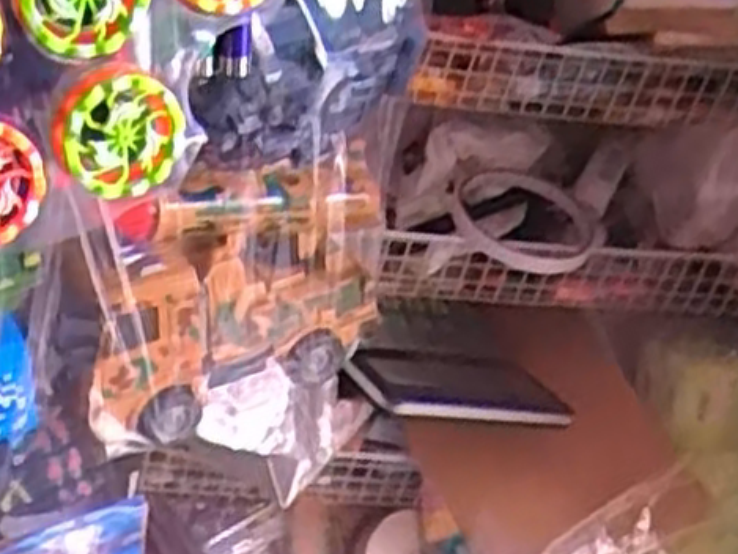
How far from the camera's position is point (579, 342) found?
0.727 meters

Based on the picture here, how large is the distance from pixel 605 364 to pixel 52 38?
48.7cm

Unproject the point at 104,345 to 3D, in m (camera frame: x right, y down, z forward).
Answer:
(-0.111, 0.029, 0.464)

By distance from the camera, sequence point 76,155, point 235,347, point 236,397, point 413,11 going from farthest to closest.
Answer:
point 236,397, point 235,347, point 413,11, point 76,155

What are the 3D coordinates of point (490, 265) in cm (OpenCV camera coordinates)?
(6.9, -0.8, 66.6)

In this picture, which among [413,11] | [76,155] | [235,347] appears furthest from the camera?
[235,347]

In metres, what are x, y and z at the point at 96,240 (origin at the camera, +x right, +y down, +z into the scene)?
(-0.112, -0.015, 0.450)

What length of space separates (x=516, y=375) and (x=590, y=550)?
109 millimetres

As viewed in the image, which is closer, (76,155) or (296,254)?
(76,155)

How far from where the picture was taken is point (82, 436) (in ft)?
1.783

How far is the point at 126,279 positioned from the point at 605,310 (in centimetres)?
34.7

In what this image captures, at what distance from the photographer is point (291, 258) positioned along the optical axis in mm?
517

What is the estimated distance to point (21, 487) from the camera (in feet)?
1.749

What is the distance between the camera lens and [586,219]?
708mm

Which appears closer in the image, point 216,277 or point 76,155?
point 76,155

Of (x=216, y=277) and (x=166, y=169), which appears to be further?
(x=216, y=277)

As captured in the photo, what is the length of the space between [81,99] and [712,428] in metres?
0.481

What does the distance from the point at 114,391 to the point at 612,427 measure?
0.360 metres

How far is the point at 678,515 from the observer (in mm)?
674

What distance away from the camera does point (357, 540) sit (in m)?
0.790

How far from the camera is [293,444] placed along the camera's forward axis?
61.5 centimetres

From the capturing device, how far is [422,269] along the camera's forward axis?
2.154ft

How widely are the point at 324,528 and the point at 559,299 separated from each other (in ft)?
0.786
